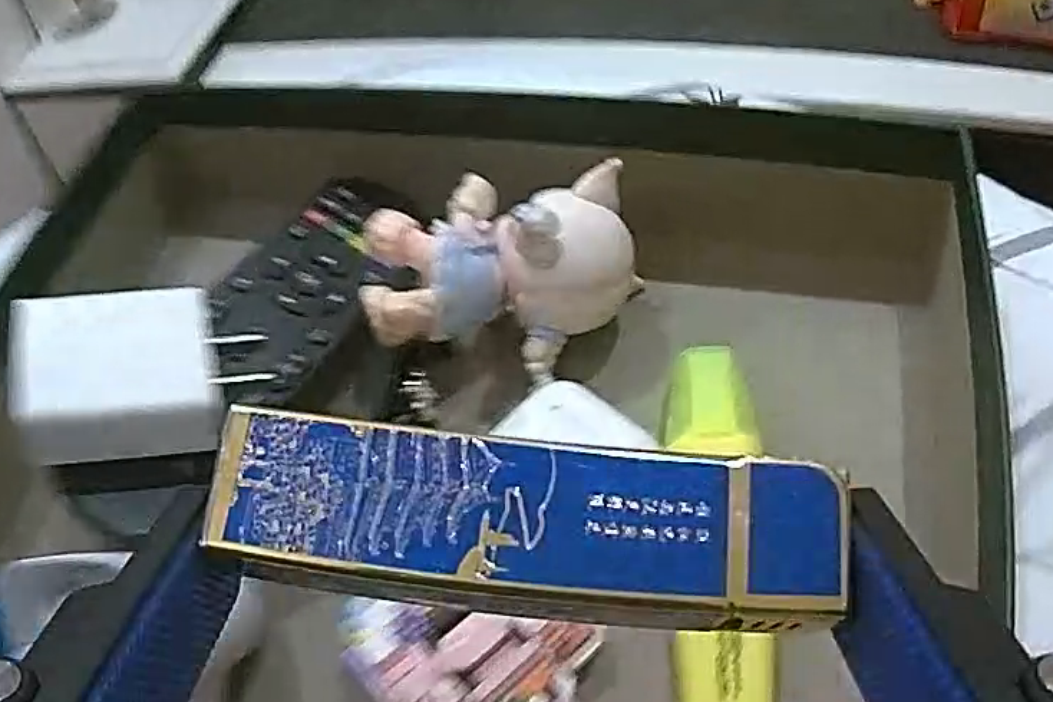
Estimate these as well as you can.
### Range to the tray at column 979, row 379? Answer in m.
0.188

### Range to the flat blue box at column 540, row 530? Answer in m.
0.099

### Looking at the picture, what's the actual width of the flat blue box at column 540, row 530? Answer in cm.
2.1

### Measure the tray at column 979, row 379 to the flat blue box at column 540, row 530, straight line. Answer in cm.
13.8

